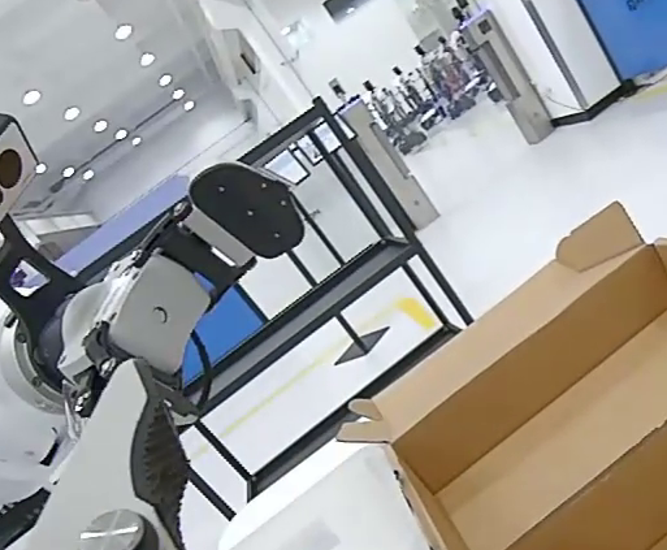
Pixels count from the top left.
**Work out whether point x=555, y=375 or point x=654, y=63 is the more distant one.
(A) point x=555, y=375 (B) point x=654, y=63**
B

**What is the depth value of point x=490, y=432?
(A) 1.39 m (B) 0.88 m (C) 2.20 m (D) 0.56 m**
D

**Between point x=108, y=137 and point x=542, y=79, which is at greater depth?
(A) point x=542, y=79 (B) point x=108, y=137**
B

**distance from camera to point x=546, y=337?
(A) 0.56 m (B) 0.32 m**
A

**Work out how far point x=65, y=99 is from the camera's viewpoint.
(A) 2.35 m (B) 3.91 m (C) 6.49 m**
C

**Taking depth into account, what's the distance between point x=654, y=63 and point x=542, y=79?
(A) 0.76 m (B) 0.43 m**
A

